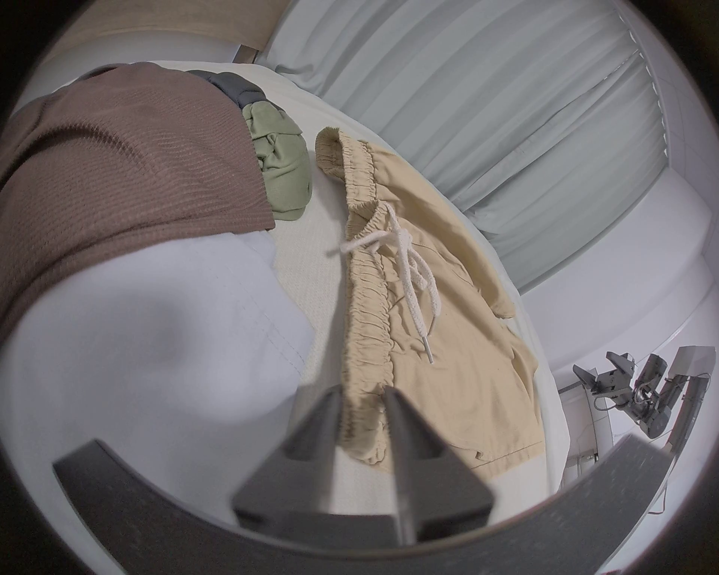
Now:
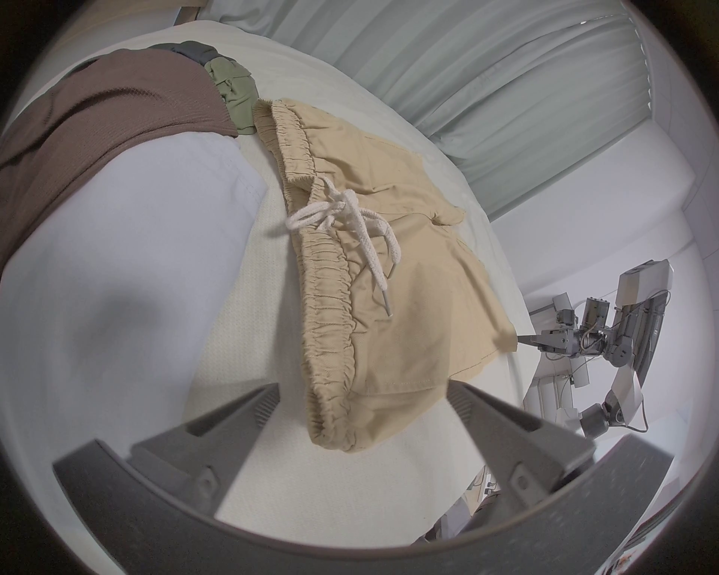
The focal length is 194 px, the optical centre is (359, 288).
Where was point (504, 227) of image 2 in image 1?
[533, 302]
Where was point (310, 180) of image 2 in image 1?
moved
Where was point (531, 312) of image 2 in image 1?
[561, 391]
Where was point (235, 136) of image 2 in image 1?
[269, 228]
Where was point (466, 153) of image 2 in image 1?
[499, 228]
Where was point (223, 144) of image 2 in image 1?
[242, 262]
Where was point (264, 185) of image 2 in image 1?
[310, 331]
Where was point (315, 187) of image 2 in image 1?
moved
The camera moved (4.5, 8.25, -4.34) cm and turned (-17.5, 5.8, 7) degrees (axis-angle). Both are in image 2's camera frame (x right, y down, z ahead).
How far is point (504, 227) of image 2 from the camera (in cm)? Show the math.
Match in image 1: (533, 302)
Lens distortion: too large to triangulate
Depth ≈ 171.6 cm
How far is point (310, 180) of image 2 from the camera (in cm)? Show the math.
Match in image 1: it moved, so can't triangulate
Depth ≈ 15.0 cm
